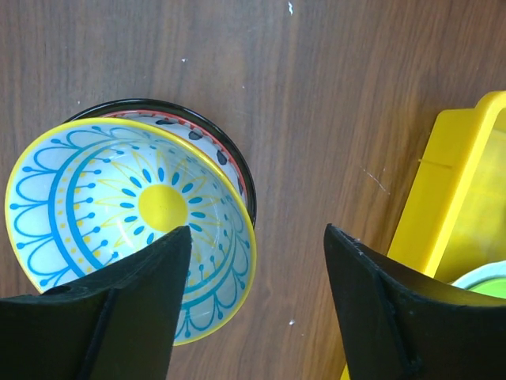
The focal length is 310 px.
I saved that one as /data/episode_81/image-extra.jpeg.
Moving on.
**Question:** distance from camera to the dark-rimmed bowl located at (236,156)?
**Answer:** ~0.182 m

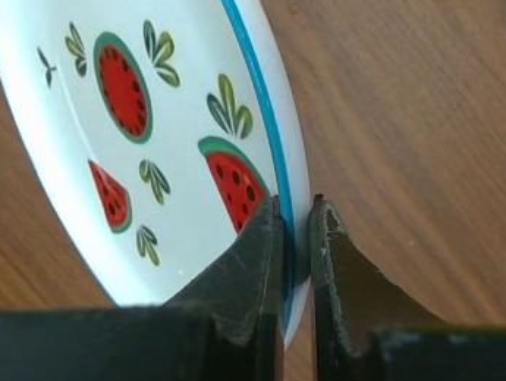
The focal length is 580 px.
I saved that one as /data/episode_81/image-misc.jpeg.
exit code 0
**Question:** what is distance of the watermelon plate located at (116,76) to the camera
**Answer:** ~0.204 m

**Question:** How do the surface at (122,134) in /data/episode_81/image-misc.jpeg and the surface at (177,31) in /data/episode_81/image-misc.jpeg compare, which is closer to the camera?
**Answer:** the surface at (177,31) in /data/episode_81/image-misc.jpeg

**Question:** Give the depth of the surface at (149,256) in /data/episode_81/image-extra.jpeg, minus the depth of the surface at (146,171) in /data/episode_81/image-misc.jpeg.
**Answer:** -0.114 m

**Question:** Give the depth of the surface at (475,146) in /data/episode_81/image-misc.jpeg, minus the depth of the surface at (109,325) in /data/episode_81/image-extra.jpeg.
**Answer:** 0.248 m

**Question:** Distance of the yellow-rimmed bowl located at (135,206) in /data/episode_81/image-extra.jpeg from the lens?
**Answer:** ~0.188 m

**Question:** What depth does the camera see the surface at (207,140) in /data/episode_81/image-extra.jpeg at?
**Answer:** ~0.155 m

